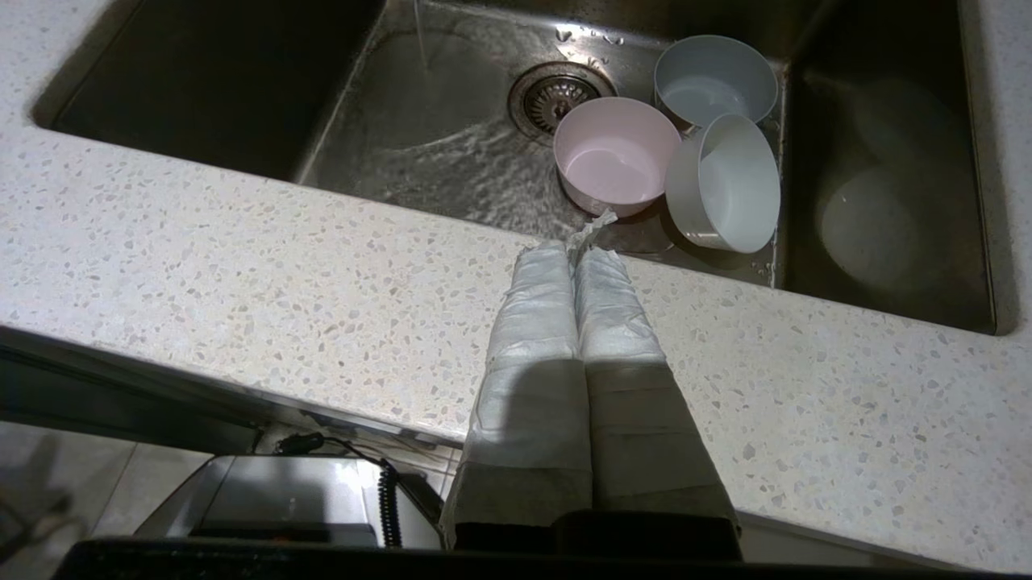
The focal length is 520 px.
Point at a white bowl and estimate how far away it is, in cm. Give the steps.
Position in the image: (617, 139)
Edges: (591, 212), (631, 99)
Apparent size = sqrt((631 - 591)^2 + (212 - 99)^2) = 120 px
Physical size ≈ 11.2 cm
Distance = focal length * physical size / apparent size = 520 * 11.2 / 120 = 48.5 cm
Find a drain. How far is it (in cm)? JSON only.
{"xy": [557, 85], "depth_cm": 55.6}
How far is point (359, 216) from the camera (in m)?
0.240
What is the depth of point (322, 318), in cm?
22.2
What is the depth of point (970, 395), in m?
0.210
